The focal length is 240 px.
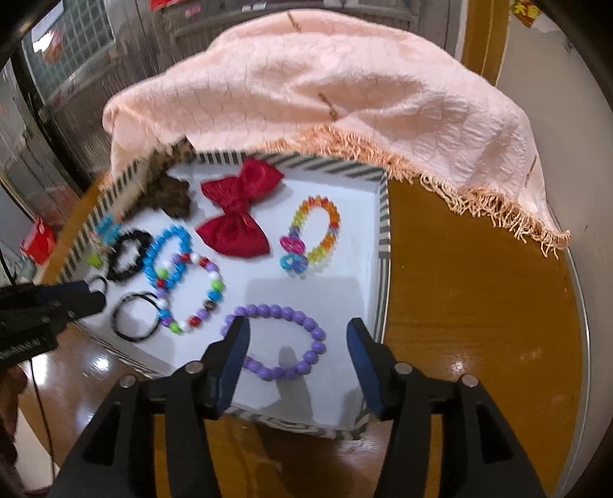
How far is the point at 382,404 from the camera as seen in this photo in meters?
0.07

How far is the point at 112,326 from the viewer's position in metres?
0.17

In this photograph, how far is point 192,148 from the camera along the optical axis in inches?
9.04

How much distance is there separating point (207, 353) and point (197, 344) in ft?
0.32

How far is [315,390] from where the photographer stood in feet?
0.48

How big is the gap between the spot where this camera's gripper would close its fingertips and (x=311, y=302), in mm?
52

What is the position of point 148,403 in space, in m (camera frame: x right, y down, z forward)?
(-0.054, 0.052, 0.062)

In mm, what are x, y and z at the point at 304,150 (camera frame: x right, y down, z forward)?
(10, -139, 271)

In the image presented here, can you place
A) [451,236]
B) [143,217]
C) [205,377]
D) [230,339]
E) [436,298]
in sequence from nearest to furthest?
[205,377]
[230,339]
[436,298]
[451,236]
[143,217]

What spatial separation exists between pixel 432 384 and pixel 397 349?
0.312ft

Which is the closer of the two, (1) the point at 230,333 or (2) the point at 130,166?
(1) the point at 230,333

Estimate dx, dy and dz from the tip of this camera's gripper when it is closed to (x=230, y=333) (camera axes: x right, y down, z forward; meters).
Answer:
(-0.031, -0.004, -0.030)

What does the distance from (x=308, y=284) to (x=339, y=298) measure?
27mm

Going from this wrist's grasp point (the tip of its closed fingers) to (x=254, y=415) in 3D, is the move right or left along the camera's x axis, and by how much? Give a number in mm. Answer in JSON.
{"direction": "left", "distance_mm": 28}

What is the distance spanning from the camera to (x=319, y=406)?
141mm

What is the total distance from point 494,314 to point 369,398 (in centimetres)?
18.0

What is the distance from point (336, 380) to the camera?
0.489ft

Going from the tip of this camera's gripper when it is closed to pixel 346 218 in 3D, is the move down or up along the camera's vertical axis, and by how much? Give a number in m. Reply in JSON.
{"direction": "up", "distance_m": 0.077}

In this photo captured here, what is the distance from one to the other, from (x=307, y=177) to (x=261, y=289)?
5.08 inches

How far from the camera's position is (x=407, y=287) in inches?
7.14

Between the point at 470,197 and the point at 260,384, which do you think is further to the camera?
the point at 470,197

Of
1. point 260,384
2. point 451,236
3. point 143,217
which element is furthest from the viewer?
point 143,217

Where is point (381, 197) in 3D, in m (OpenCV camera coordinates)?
(0.078, -0.060, 0.201)

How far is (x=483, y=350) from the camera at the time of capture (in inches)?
5.71

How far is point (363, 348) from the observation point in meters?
0.09

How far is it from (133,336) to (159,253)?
8.9cm

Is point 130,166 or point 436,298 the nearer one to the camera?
point 436,298
